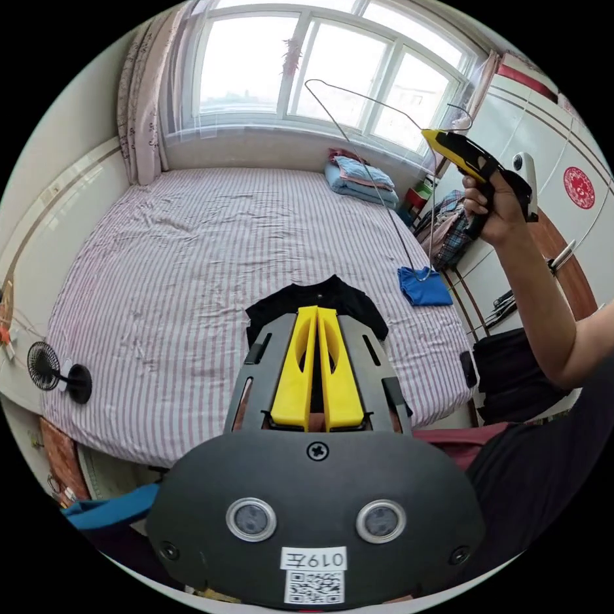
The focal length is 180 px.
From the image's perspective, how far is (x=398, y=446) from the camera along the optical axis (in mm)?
46

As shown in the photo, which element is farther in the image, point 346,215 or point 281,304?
point 346,215

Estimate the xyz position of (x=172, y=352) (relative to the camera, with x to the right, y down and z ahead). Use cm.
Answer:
(-59.4, 19.7, 67.5)

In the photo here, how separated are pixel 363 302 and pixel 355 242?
517 millimetres

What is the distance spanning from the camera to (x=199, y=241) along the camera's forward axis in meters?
1.011

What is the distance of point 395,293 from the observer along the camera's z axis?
1087 millimetres

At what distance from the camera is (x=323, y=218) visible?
133.9 cm

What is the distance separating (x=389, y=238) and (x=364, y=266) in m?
0.499

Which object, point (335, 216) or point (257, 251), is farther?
point (335, 216)

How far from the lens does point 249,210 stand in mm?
1237

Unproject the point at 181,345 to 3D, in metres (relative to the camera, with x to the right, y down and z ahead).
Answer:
(-0.557, 0.166, 0.702)

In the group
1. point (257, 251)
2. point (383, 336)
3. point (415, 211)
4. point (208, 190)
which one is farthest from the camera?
point (415, 211)

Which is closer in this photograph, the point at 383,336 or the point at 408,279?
the point at 383,336

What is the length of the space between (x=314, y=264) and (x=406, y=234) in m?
1.058

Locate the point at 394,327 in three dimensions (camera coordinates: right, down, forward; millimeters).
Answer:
(483, 112, 953)

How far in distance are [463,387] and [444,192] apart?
2.267 meters

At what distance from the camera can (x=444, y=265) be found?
5.795 feet

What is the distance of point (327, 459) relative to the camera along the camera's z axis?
4.4 cm

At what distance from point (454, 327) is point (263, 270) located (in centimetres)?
131.5

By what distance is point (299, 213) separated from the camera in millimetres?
1315

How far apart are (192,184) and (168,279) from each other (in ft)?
3.888

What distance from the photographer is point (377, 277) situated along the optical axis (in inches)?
44.53

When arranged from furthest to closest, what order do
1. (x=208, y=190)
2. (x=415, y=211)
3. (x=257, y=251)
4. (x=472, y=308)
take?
(x=415, y=211), (x=472, y=308), (x=208, y=190), (x=257, y=251)
